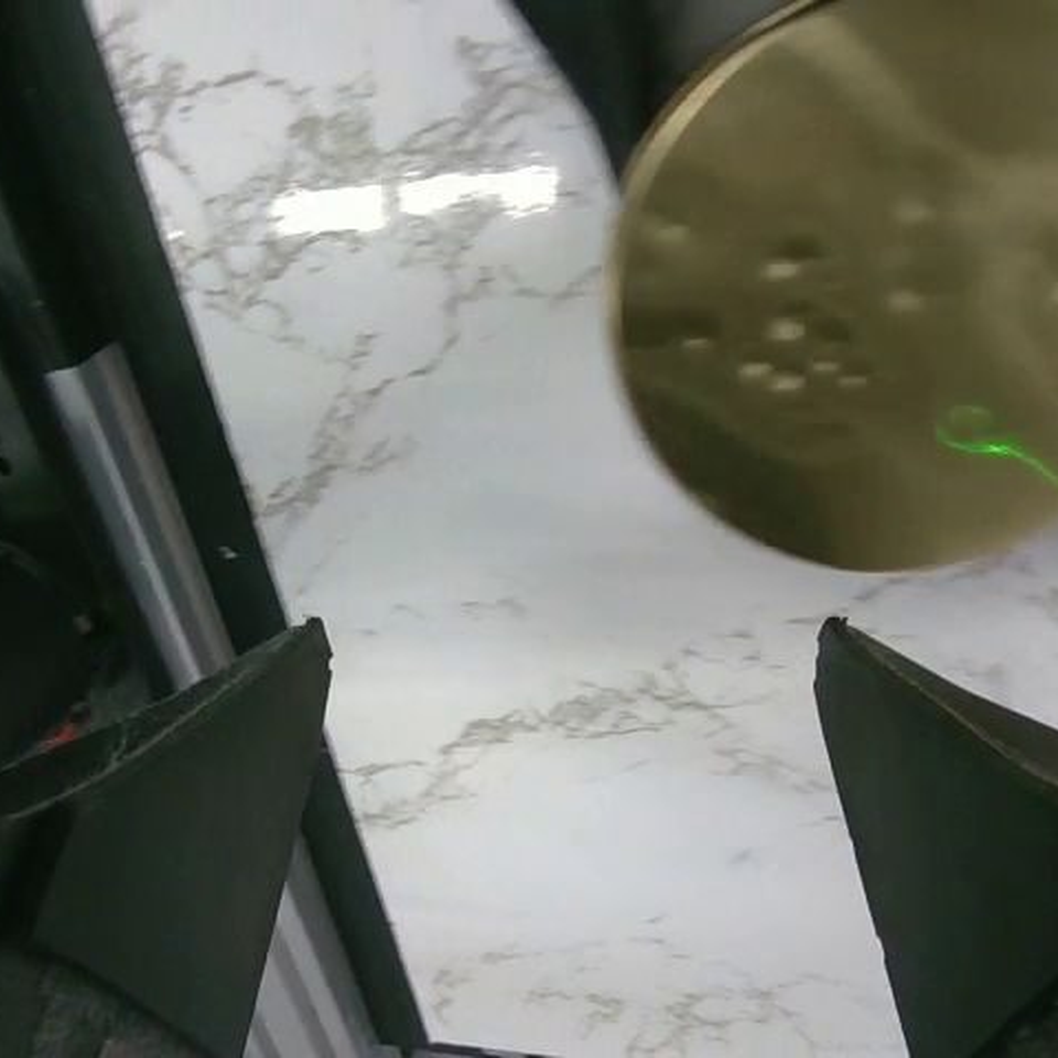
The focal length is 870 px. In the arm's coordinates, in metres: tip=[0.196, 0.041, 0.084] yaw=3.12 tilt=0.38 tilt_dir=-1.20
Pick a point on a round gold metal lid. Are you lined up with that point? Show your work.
Round gold metal lid: at (920, 263)
Going straight down, the gripper lands at: (619, 461)
Error right in the picture ≈ 0.048 m
Error up in the picture ≈ 0.065 m
Picture right, in the arm's axes = (cos(yaw), sin(yaw)) = (cos(3.12), sin(3.12)) = (-1.000, 0.022)
Picture up, in the arm's axes = (-sin(yaw), cos(yaw)) = (-0.022, -1.000)
Move = error right × picture right + error up × picture up = 0.048 × (-1.000, 0.022) + 0.065 × (-0.022, -1.000) = (-0.049, -0.064) m
New position = tip + move = (0.196, 0.041) + (-0.049, -0.064) = (0.147, -0.023) m
Length of the move = √((-0.049)² + (-0.064)²) = 0.081 m
Lined up (within 0.02 m)? 0.081 ≥ 0.02, so no
